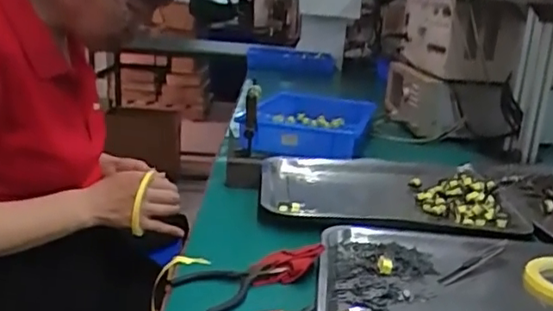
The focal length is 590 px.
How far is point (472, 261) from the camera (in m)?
0.731
